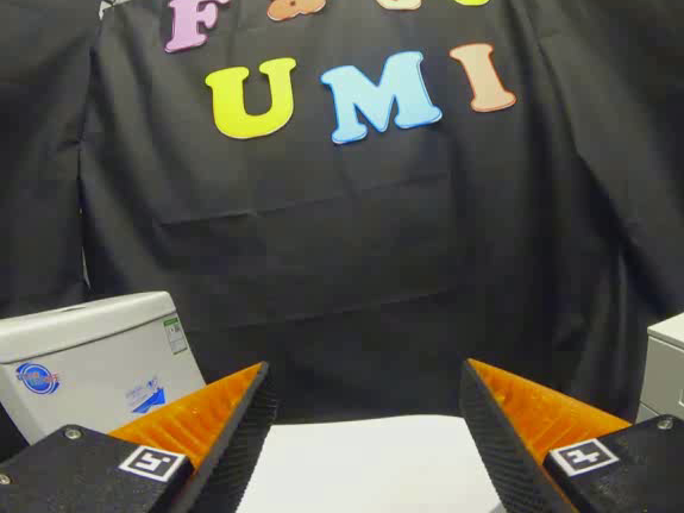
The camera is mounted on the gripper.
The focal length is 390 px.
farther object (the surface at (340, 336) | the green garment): Green garment not found
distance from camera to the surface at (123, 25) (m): 1.176
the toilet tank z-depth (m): 0.397
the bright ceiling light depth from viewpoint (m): Not found
